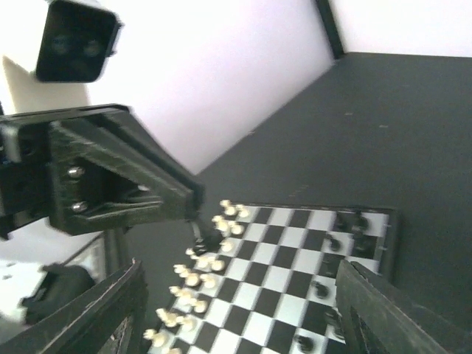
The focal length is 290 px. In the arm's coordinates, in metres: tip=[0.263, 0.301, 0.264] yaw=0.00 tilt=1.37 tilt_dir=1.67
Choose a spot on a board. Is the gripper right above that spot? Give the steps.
Board: pixel (262, 302)
Going straight down, the gripper lands: below the picture
Offset right in the picture ≈ -0.094 m
Offset up in the picture ≈ 0.128 m
Picture right, in the arm's axes = (cos(yaw), sin(yaw)) = (cos(0.00), sin(0.00)) = (1.000, 0.000)
Picture up, in the arm's axes = (-sin(yaw), cos(yaw)) = (0.000, 1.000)
Move = offset right × picture right + offset up × picture up = -0.094 × (1.000, 0.000) + 0.128 × (0.000, 1.000) = (-0.094, 0.128) m
Target = tip + move = (0.263, 0.301) + (-0.094, 0.128) = (0.169, 0.429) m
Distance to move = √((-0.094)² + 0.128²) = 0.159 m
Lined up (within 0.02 m)? 0.159 ≥ 0.02, so no
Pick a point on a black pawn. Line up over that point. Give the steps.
Black pawn: pixel (305, 343)
Going straight down, the gripper lands: below the picture
Offset right in the picture ≈ -0.048 m
Offset up in the picture ≈ 0.069 m
Picture right, in the arm's axes = (cos(yaw), sin(yaw)) = (cos(0.00), sin(0.00)) = (1.000, 0.000)
Picture up, in the arm's axes = (-sin(yaw), cos(yaw)) = (0.000, 1.000)
Move = offset right × picture right + offset up × picture up = -0.048 × (1.000, 0.000) + 0.069 × (0.000, 1.000) = (-0.048, 0.069) m
Target = tip + move = (0.263, 0.301) + (-0.048, 0.069) = (0.215, 0.370) m
Distance to move = √((-0.048)² + 0.069²) = 0.084 m
Lined up to begin with (within 0.02 m)? 0.084 ≥ 0.02, so no
